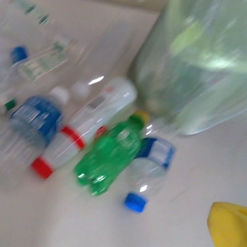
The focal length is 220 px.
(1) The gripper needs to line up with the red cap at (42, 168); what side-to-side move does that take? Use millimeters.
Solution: Seen from the wrist camera, the red cap at (42, 168) is offset from the fingertips by 73 mm left.
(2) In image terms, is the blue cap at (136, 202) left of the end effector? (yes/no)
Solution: No.
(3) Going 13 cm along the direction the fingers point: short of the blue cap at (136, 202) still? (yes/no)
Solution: Yes.
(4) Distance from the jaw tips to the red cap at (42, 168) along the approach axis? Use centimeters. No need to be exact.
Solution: Along the gripper's pointing direction, the red cap at (42, 168) lies ahead of the fingertips by 17 cm.
